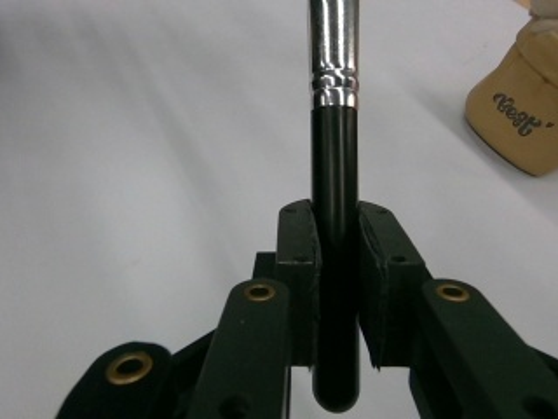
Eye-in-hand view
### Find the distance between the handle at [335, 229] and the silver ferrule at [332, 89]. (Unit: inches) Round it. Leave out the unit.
1

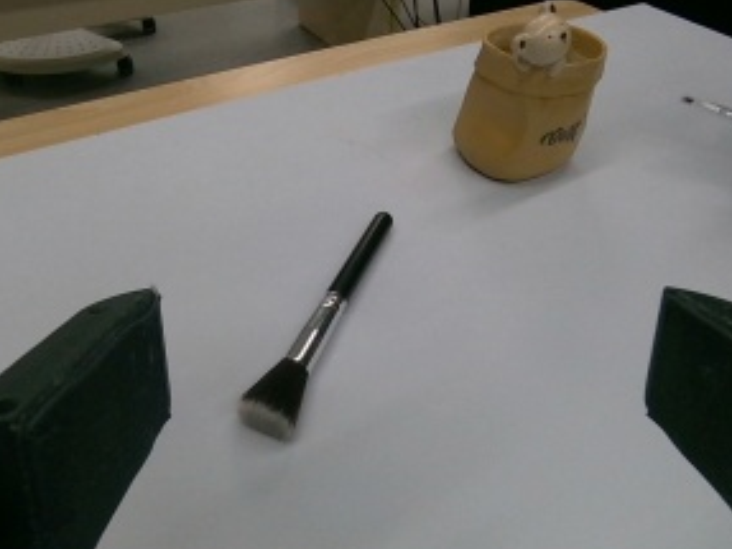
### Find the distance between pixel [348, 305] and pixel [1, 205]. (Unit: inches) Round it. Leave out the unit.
9

